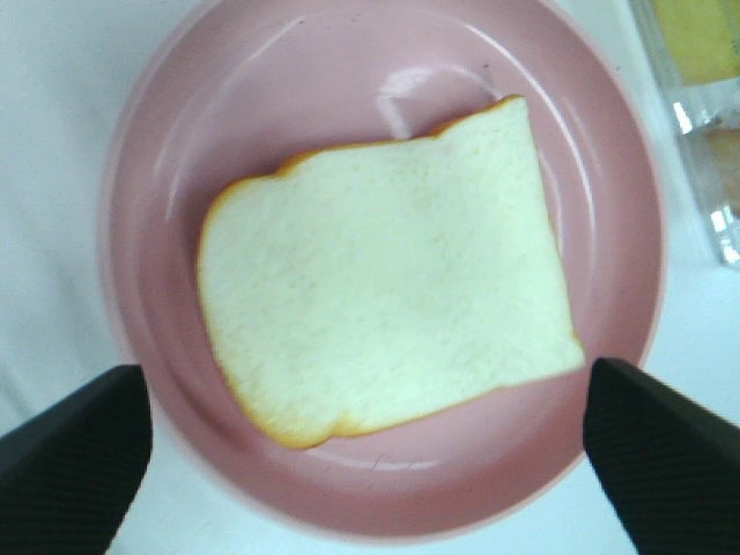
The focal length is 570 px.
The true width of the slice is 13 centimetres.
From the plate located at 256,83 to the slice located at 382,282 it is 8 centimetres.
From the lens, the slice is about 20 centimetres away.
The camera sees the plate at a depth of 20 centimetres.
